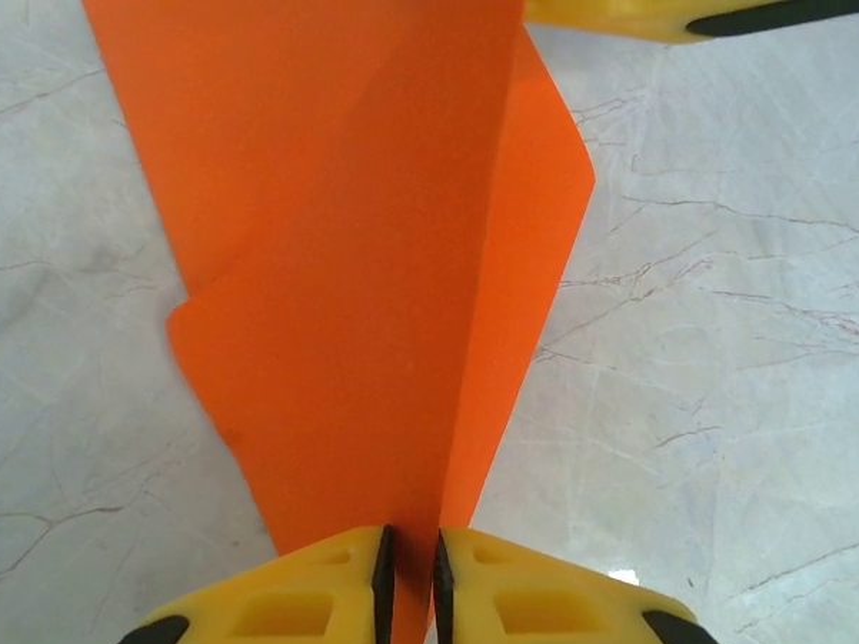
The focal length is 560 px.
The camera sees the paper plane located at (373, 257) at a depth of 11.8cm.
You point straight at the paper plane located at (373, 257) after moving 0.8cm to the left and 3.7cm up.
